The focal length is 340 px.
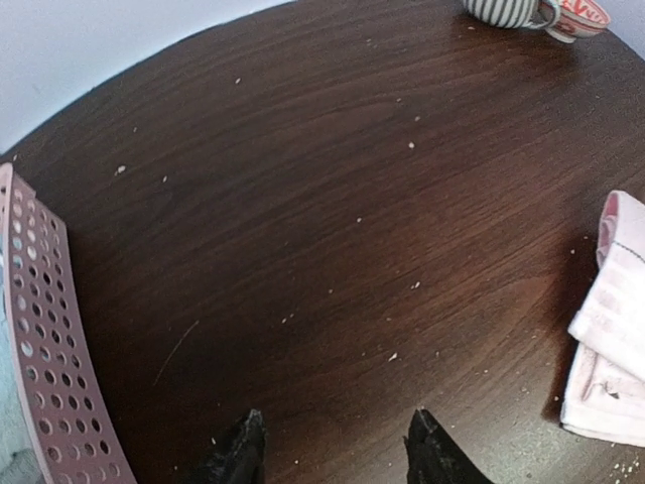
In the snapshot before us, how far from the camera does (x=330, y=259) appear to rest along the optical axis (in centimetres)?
21.9

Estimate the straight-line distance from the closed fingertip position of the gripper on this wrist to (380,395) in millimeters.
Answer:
101

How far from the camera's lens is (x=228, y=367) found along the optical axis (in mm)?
194

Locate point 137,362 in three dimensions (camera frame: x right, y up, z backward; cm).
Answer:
(-13.1, -7.4, -19.6)

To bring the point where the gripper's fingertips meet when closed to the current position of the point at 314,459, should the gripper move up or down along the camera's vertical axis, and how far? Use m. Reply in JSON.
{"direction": "down", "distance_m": 0.067}

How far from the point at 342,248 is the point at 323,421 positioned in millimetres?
109

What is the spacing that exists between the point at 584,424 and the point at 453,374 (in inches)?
4.04

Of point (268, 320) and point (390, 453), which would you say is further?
point (268, 320)

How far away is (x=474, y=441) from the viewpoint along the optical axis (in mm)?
170

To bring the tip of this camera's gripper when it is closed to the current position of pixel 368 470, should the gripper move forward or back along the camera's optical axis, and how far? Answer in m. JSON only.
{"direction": "forward", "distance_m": 0.075}

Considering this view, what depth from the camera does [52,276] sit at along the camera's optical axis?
0.187 meters

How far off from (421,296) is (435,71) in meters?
0.225

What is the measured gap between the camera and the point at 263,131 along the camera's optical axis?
0.264 meters

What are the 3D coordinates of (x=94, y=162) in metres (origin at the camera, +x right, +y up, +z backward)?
(-0.230, 0.087, -0.267)

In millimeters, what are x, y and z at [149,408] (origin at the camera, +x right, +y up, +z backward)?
(-118, -102, -184)

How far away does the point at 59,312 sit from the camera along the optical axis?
179 millimetres

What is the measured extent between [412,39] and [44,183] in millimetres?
423

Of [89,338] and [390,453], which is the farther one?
[89,338]

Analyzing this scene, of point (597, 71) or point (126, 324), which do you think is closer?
point (126, 324)

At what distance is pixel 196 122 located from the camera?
0.274 metres

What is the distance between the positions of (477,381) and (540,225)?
0.414 ft

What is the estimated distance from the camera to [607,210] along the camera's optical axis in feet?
0.631

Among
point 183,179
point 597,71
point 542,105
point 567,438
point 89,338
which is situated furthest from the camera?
point 597,71

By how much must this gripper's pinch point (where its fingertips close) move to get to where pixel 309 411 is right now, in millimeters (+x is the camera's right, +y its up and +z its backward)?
(-13, -40, -90)

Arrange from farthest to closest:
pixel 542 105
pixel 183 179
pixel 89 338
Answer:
pixel 542 105, pixel 183 179, pixel 89 338

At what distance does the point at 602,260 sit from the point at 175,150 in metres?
0.351

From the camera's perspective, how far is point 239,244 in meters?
0.226
